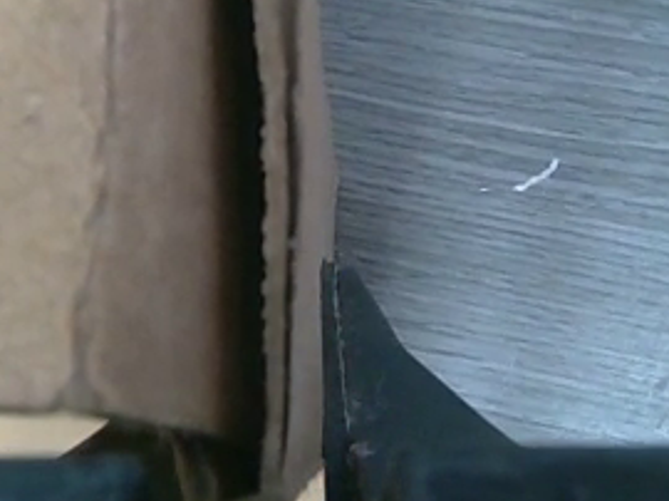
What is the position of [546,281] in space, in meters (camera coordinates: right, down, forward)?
(0.049, 0.007, 0.230)

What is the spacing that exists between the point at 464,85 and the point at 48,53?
16.2cm

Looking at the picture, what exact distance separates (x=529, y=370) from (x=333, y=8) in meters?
0.097

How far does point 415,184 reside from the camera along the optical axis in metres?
0.232

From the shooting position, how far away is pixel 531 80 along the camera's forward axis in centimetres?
22.6

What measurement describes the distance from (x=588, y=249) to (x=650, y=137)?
29mm

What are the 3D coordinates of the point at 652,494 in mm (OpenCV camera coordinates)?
(11, 8, 35)

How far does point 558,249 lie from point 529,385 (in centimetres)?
3.3

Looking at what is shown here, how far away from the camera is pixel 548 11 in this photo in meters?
0.224

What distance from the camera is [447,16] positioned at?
8.93 inches

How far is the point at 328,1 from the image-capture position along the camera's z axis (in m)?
0.230

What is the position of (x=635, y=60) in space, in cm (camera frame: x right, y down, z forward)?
(6.9, -4.4, 22.2)

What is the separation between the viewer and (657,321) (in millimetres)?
227

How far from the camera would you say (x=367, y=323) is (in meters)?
0.116

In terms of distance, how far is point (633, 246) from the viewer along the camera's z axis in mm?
226

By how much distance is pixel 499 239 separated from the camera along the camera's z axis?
0.755ft
